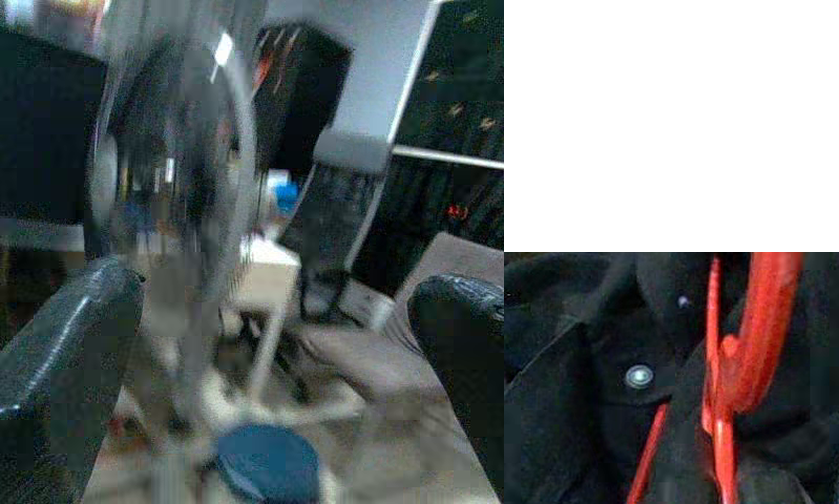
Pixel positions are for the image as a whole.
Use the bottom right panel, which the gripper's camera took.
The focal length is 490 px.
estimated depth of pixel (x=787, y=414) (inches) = 4.4
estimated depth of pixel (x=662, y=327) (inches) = 5.3
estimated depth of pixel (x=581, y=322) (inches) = 6.1
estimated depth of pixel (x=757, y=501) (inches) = 2.5
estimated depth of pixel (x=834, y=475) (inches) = 4.0
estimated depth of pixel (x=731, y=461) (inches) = 2.8
